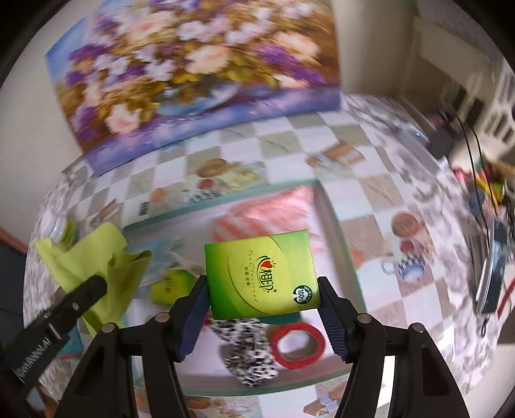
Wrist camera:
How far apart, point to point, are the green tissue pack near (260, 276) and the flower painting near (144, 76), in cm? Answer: Around 38.6 centimetres, point to point.
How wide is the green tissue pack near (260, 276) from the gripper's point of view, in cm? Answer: Looks like 6.0 centimetres.
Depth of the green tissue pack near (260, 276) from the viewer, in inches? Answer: I'd estimate 4.2 inches.
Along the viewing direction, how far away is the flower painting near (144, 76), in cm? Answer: About 23.0 centimetres from the camera.
